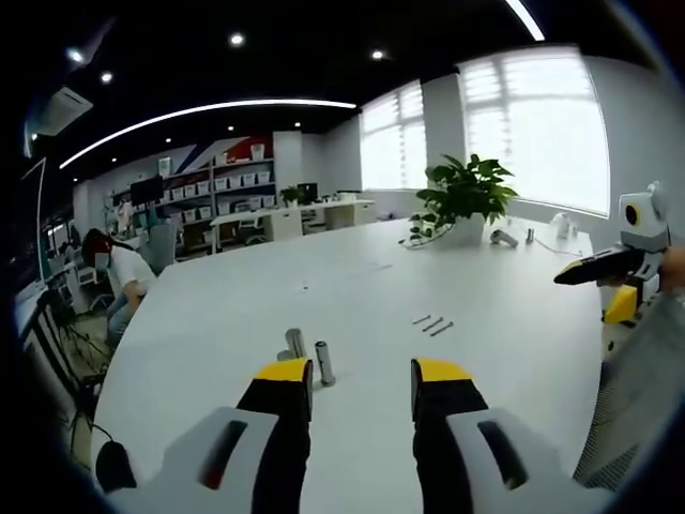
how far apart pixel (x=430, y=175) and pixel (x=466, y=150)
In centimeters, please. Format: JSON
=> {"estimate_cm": 202.6}
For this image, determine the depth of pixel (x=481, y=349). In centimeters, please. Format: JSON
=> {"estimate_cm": 28.1}
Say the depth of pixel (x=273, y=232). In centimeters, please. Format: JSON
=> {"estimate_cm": 294.9}
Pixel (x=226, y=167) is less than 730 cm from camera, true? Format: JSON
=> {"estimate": true}
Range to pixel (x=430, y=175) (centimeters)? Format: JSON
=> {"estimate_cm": 88.0}
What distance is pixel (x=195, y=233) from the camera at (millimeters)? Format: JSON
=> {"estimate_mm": 4190}
